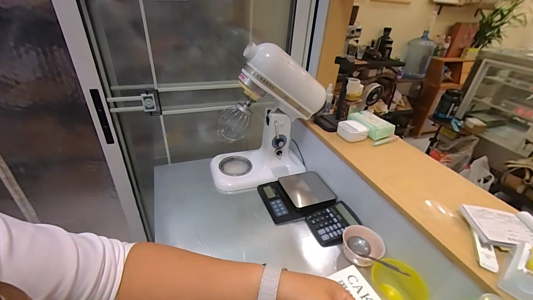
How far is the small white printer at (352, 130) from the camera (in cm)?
89.9
